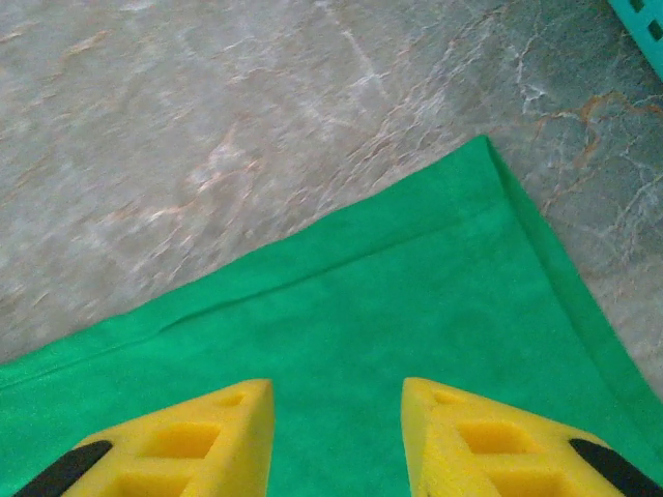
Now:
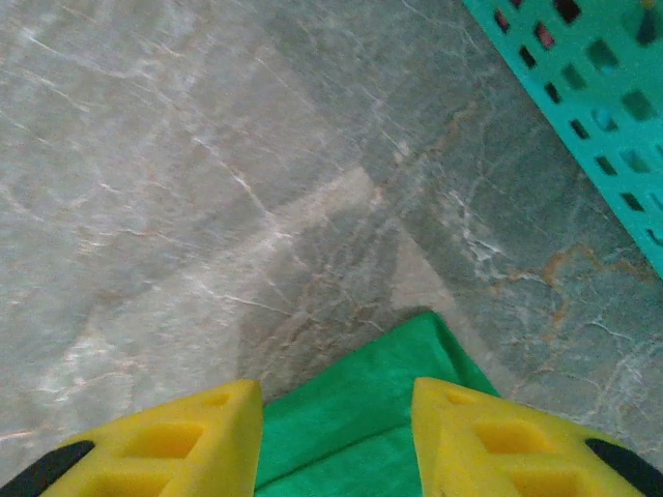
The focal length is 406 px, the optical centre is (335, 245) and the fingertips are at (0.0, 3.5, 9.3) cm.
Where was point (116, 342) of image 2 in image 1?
[245, 148]
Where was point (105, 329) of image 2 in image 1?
[238, 138]
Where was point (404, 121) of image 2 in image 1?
out of view
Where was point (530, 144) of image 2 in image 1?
[580, 9]
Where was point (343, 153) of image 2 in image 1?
[426, 15]
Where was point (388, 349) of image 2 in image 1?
[449, 164]
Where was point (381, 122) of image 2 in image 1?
out of view
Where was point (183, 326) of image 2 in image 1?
[294, 139]
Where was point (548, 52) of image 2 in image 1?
out of view
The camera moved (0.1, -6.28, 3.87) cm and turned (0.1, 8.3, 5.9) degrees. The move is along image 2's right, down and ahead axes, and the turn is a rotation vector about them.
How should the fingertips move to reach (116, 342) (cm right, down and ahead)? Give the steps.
Match in image 1: (245, 148)
Lens distortion: small
Without the rotation = (245, 148) rotated by (-0.1, -8.3, -5.9) degrees = (171, 158)
Disparity in y = 158 - 342 = -184 px
Pixels from centre = 158 - 245 = -87 px
Depth = (focal length * move down - pixels from centre * move ahead) / disparity = (406 * (-6.28) - (-87) * 3.87) / (-184) = (-2549.68 - (-336.69)) / (-184) = -2212.99 / (-184) = 12.0 cm
Right of the camera = (x - centre x) * depth / focal length = (116 - 335) * 12.0 / 406 = -6.5 cm
Down from the camera = (y - centre y) * depth / focal length = (342 - 245) * 12.0 / 406 = 2.9 cm
Offset = (right, down, depth) - fingertips = (-6.5, 2.9, 12.0) - (0.0, 3.5, 9.3) = (-6.5, -0.6, 2.7) cm
Is that point where the fingertips would close? no
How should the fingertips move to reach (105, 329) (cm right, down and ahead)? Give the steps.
Match in image 1: (238, 138)
Lens distortion: small
Without the rotation = (238, 138) rotated by (-0.1, -8.3, -5.9) degrees = (162, 148)
Disparity in y = 148 - 329 = -181 px
Pixels from centre = 148 - 245 = -97 px
Depth = (focal length * move down - pixels from centre * move ahead) / disparity = (406 * (-6.28) - (-97) * 3.87) / (-181) = (-2549.68 - (-375.39)) / (-181) = -2174.29 / (-181) = 12.0 cm
Right of the camera = (x - centre x) * depth / focal length = (105 - 335) * 12.0 / 406 = -6.8 cm
Down from the camera = (y - centre y) * depth / focal length = (329 - 245) * 12.0 / 406 = 2.5 cm
Offset = (right, down, depth) - fingertips = (-6.8, 2.5, 12.0) - (0.0, 3.5, 9.3) = (-6.8, -1.0, 2.7) cm
Is that point where the fingertips would close? no
